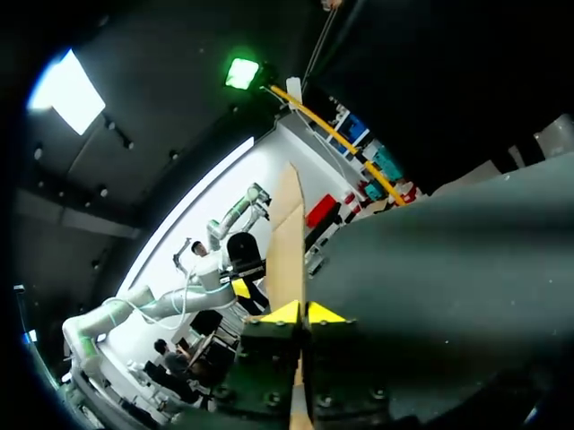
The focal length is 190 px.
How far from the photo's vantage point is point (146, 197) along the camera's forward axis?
2656mm

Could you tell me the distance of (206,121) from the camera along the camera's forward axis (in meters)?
2.62

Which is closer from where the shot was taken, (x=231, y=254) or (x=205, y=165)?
(x=231, y=254)

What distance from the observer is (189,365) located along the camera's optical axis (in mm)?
1232

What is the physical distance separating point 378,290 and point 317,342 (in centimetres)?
26.1

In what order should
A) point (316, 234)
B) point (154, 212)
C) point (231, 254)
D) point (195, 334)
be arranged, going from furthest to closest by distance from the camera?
point (154, 212)
point (195, 334)
point (316, 234)
point (231, 254)

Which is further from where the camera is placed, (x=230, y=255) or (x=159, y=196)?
(x=159, y=196)

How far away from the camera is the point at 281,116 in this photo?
3.32 m

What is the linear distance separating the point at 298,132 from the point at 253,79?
2.69 m

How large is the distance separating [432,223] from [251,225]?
222.8 centimetres

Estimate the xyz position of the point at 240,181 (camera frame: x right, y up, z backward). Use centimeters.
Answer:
(-109.5, 89.2, -328.0)

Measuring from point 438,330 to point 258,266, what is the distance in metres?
0.34

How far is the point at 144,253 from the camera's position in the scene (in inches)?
97.28

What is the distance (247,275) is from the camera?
0.36 metres

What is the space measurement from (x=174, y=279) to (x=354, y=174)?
398.3 centimetres

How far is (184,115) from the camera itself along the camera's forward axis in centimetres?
210.6

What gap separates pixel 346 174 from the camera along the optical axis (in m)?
3.51

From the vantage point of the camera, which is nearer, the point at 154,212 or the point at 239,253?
the point at 239,253

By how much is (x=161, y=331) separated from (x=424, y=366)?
13.202ft

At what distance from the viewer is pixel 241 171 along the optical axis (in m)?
3.31

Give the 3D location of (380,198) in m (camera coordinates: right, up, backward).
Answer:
(1.332, 0.514, -2.875)

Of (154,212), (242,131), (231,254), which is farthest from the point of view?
(242,131)

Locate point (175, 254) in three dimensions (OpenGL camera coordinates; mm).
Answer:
(-1295, -263, -1632)
